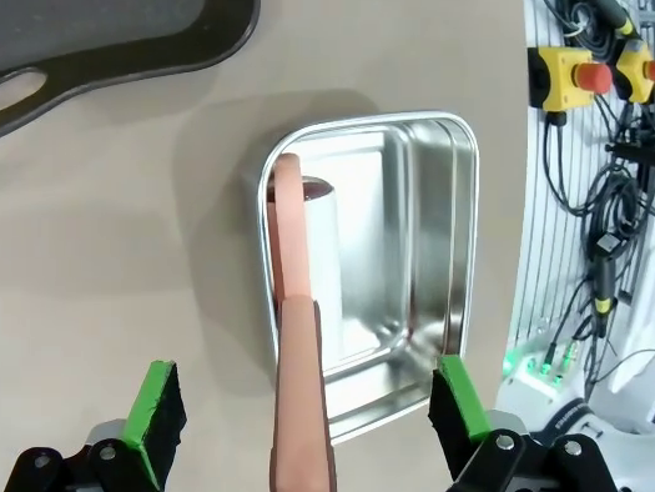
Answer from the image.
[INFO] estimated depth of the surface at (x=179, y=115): 21cm
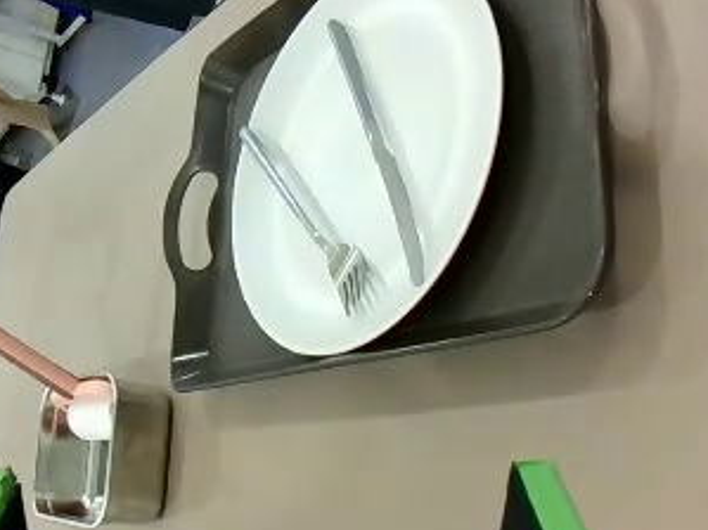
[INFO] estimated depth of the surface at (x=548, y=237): 41cm
